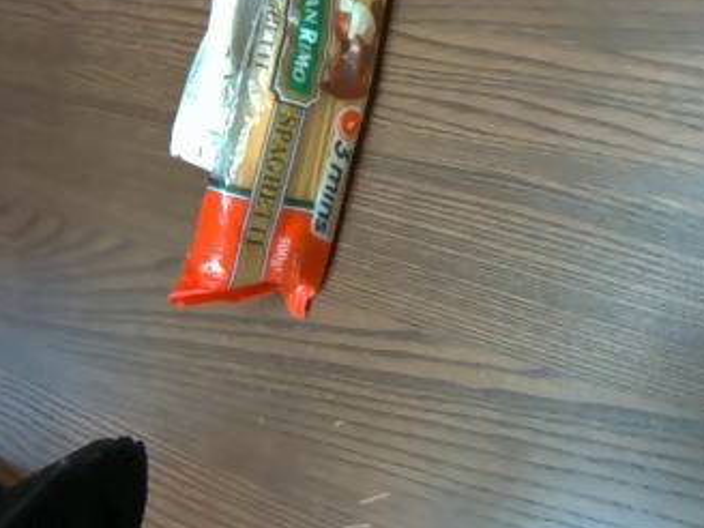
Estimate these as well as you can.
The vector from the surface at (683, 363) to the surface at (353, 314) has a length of 7.2 in.
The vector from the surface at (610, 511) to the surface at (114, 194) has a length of 14.9 in.
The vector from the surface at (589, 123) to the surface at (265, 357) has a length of 9.4 in.
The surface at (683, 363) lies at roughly 12.2 in from the camera.
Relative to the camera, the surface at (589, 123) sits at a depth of 13.0 in.
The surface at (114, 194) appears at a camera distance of 20.0 in.
